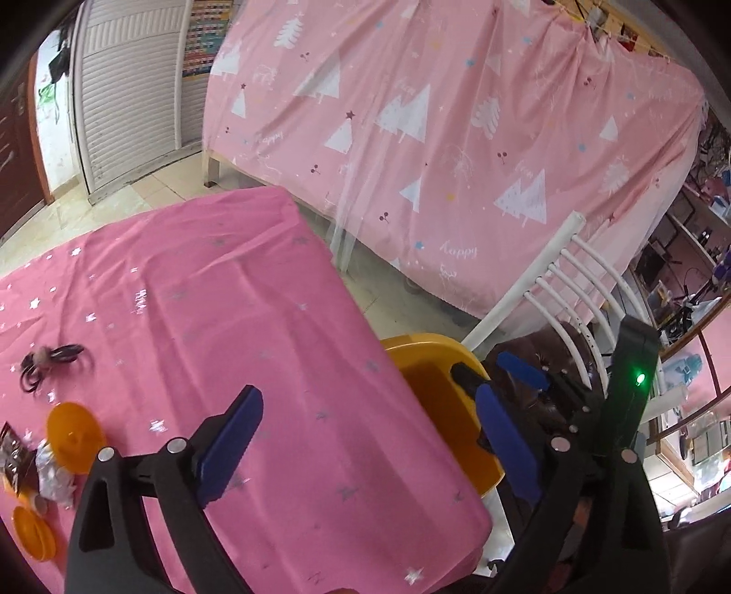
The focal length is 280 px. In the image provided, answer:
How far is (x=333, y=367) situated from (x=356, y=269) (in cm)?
110.4

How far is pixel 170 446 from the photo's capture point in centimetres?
6.4

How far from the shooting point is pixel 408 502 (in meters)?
0.143

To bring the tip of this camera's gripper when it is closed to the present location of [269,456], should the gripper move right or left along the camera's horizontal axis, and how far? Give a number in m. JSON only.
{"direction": "left", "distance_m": 0.056}

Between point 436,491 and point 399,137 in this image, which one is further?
point 399,137

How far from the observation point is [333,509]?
0.430ft

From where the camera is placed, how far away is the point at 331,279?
9.14 inches

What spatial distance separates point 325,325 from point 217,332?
79mm

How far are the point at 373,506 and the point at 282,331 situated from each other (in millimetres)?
131

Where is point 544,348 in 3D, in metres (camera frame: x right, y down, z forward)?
(0.487, 0.101, 0.658)

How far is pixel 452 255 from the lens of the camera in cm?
96.4

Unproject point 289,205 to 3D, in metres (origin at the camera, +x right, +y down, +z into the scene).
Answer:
(-0.082, -0.112, 0.273)

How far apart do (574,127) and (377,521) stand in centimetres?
109.2

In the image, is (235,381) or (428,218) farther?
(428,218)

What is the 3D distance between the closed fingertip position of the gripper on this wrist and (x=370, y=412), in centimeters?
5.4

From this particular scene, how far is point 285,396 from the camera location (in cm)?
16.5

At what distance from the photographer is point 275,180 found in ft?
3.659

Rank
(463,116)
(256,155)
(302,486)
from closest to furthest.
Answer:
(302,486), (463,116), (256,155)

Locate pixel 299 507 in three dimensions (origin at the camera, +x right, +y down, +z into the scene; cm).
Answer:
(-3.8, 11.0, 12.6)

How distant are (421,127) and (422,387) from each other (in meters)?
0.834

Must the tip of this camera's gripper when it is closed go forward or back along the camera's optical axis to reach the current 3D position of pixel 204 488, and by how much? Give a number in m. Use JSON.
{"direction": "back", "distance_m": 0.072}

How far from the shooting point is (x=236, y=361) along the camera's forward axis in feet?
0.549

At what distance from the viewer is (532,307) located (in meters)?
0.859

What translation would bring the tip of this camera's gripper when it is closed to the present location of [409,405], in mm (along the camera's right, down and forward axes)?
(30, 31, 56)

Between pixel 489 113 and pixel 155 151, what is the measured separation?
6.629ft

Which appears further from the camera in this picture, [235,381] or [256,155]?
[256,155]

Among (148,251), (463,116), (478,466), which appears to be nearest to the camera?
(148,251)
